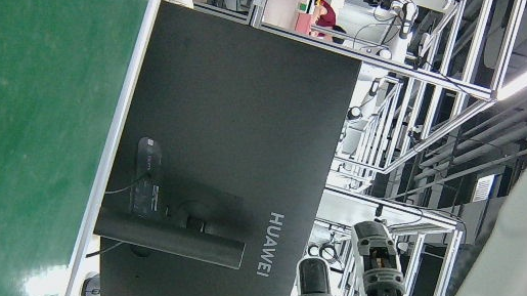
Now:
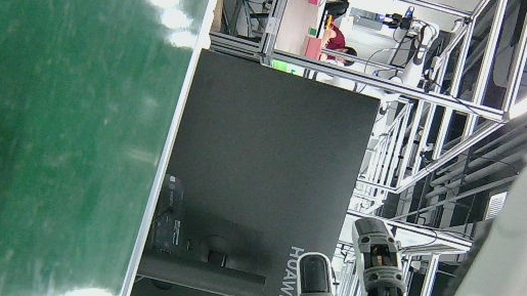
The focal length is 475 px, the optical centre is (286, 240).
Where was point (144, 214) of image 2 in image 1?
[104, 152]
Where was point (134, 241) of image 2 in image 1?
[93, 179]
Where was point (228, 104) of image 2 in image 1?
[207, 65]
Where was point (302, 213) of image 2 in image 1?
[282, 178]
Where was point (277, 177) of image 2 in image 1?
[257, 141]
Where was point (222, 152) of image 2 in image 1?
[201, 114]
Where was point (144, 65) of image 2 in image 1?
out of view
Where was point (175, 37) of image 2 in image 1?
out of view
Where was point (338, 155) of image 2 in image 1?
[318, 118]
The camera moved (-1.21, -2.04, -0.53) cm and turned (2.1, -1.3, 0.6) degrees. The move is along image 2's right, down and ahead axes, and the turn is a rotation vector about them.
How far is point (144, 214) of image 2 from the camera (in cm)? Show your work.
In image 1: (104, 152)
Lens distortion: small
With the camera's turn undone = (104, 152) rotated by (-2.1, 1.3, -0.6) degrees = (116, 172)
Parallax in y = 172 - 214 = -42 px
Pixels from centre = 172 - 240 = -68 px
Depth = (focal length · move down - pixels from centre · move ahead) / parallax = (475 · (-2.04) - (-68) · (-0.53)) / (-42) = (-969 - 36.04) / (-42) = -1005.04 / (-42) = 23.9 cm
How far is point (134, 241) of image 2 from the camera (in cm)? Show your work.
In image 1: (93, 179)
Lens distortion: small
With the camera's turn undone = (93, 179) rotated by (-2.1, 1.3, -0.6) degrees = (106, 199)
Parallax in y = 199 - 241 = -42 px
Pixels from centre = 199 - 240 = -41 px
Depth = (focal length · move down - pixels from centre · move ahead) / parallax = (475 · (-2.04) - (-41) · (-0.53)) / (-42) = (-969 - 21.73) / (-42) = -990.73 / (-42) = 23.6 cm
